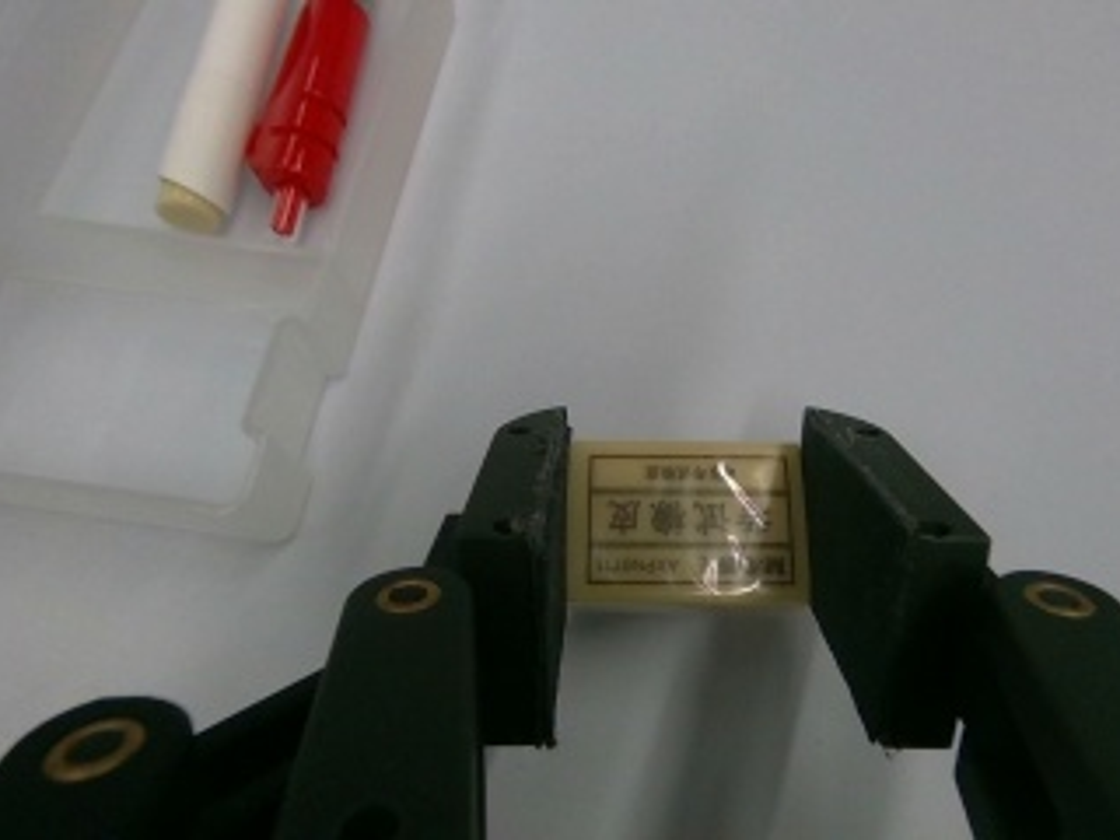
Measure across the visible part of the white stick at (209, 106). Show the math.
Real size ≈ 1.3 cm
Endpoints: (182, 99), (253, 119)
Size in pixels = √((253 − 182)² + (119 − 99)²) = 74 px
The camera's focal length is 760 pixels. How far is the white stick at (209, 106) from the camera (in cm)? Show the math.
Depth = focal length × real size ÷ size in pixels = 760 × 1.3 ÷ 74 = 13.4 cm
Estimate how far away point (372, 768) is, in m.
0.050
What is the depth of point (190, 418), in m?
0.130
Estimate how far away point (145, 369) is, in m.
0.133
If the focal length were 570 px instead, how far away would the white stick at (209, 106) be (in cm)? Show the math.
Depth = focal length × real size ÷ size in pixels = 570 × 1.3 ÷ 74 = 10.0 cm
